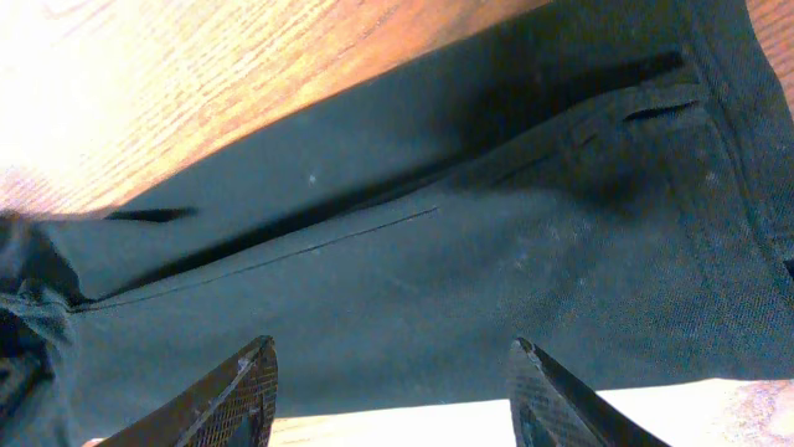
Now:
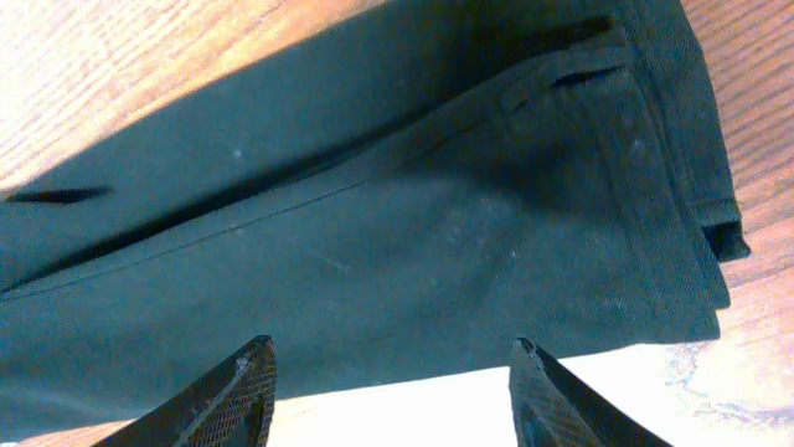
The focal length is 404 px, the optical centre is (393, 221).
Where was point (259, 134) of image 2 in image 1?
[334, 161]
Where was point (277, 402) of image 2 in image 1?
[340, 413]
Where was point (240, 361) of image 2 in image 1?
on the gripper
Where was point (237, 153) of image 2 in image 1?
[312, 178]
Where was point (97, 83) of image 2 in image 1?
[188, 112]
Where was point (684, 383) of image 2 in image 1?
[761, 425]
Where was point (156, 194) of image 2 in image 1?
[237, 213]
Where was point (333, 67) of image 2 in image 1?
[405, 101]
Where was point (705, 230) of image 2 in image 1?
[787, 264]
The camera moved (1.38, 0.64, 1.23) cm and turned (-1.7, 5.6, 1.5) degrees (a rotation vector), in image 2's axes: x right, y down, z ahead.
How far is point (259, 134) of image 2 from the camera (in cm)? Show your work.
Same point in image 1: (334, 161)
Lens distortion: small
Without the rotation = (334, 161) rotated by (1.7, -5.6, -1.5) degrees = (291, 150)
Disparity in x = 291 − 259 = 32 px
Pixels from centre = 291 − 393 = -102 px
Depth = (focal length × move right − pixels from centre × move ahead) / disparity = (404 × 1.38 − (-102) × 1.23) / 32 = (557.52 − (-125.46)) / 32 = 682.98 / 32 = 21.3 cm
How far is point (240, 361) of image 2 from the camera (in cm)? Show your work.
Same point in image 1: it moves with the camera, so can't triangulate
Depth by eye ≈ 7.8 cm
